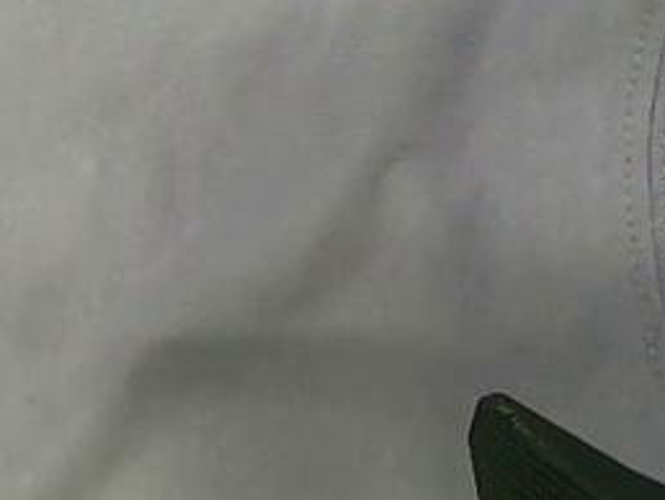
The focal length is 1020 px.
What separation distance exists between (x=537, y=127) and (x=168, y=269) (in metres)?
0.07

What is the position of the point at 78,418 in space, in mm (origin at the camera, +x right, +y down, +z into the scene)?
(-51, 34, 199)

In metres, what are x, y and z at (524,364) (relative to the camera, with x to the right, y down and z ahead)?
(0.033, 0.020, 0.179)

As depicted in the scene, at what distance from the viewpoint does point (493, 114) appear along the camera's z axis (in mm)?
174

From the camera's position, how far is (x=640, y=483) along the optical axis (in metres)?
0.11

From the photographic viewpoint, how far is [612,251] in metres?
0.17

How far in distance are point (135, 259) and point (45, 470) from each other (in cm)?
5.0

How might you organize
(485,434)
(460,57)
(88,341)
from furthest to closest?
(88,341), (460,57), (485,434)

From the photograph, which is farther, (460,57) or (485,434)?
(460,57)

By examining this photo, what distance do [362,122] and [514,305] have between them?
4.1cm

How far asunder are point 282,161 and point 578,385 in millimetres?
64

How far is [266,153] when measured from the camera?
0.602 feet

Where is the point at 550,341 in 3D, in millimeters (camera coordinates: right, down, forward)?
(37, 16, 177)

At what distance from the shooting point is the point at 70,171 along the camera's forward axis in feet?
0.63

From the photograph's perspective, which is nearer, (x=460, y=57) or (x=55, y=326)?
(x=460, y=57)

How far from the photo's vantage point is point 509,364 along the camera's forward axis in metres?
0.18

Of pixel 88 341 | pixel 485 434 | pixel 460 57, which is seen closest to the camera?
pixel 485 434

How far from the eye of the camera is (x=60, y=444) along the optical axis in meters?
0.20

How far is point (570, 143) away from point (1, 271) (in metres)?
0.11

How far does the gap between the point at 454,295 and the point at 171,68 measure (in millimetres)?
66

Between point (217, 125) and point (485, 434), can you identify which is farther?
point (217, 125)

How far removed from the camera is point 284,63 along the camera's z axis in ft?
0.59

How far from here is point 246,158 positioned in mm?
185
